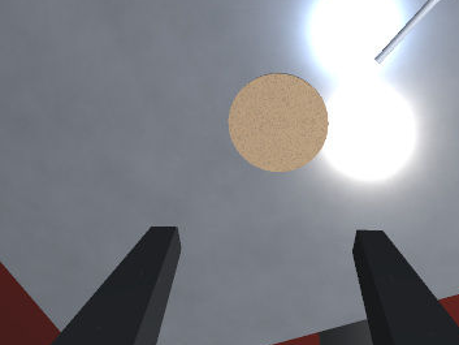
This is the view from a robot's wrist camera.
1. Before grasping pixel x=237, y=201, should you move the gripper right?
no
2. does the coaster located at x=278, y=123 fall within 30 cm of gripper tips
yes
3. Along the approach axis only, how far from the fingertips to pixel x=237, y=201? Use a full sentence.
In the pointing direction, the distance still to close between the jaws and pixel x=237, y=201 is 18.3 cm.
